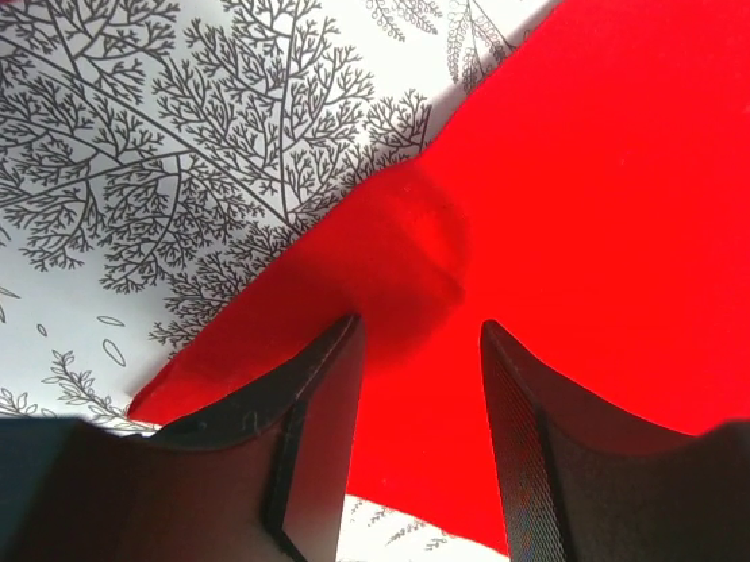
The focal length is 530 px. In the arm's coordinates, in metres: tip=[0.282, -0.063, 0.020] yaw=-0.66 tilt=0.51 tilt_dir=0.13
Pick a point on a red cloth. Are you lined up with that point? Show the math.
Red cloth: pixel (641, 197)
Where the gripper would land: (407, 315)
Error right in the picture: about 0.074 m
Error up in the picture: about 0.028 m
Picture right, in the arm's axes = (cos(yaw), sin(yaw)) = (cos(-0.66), sin(-0.66)) = (0.790, -0.613)
Picture up, in the arm's axes = (-sin(yaw), cos(yaw)) = (0.613, 0.790)
Move = error right * picture right + error up * picture up = 0.074 * (0.790, -0.613) + 0.028 * (0.613, 0.790) = (0.076, -0.023) m
New position = tip + move = (0.282, -0.063) + (0.076, -0.023) = (0.358, -0.086) m
Distance to move = sqrt(0.076^2 + (-0.023)^2) = 0.079 m
Lined up (within 0.02 m)? 0.079 >= 0.02, so no
